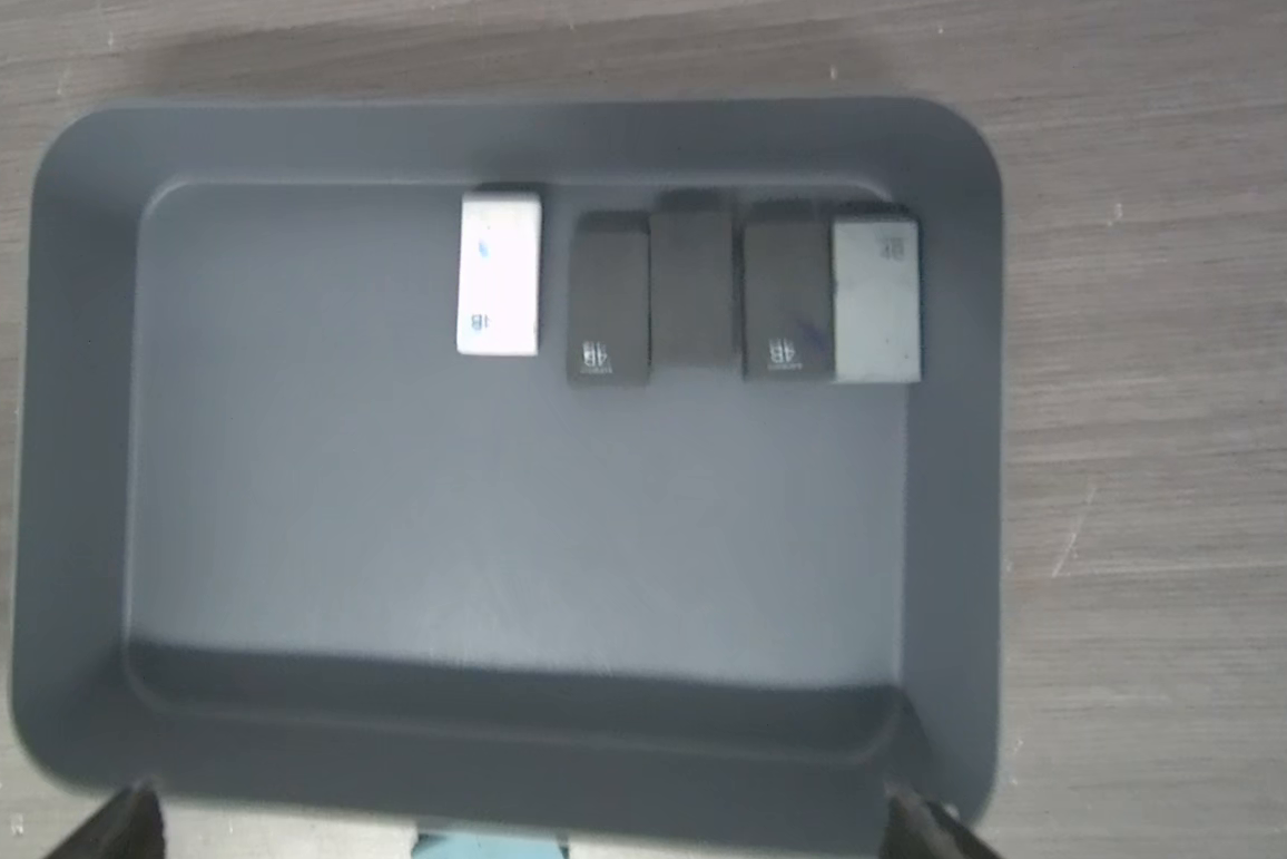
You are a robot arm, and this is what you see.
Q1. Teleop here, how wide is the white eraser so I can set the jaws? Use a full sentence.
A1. The breadth of the white eraser is about 0.026 m.

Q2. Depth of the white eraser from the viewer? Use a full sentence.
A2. The scene depth at the white eraser is 0.233 m.

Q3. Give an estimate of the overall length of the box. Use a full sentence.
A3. The longest visible dimension of the box is 0.275 m.

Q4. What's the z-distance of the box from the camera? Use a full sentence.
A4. The box appears at a camera distance of 0.242 m.

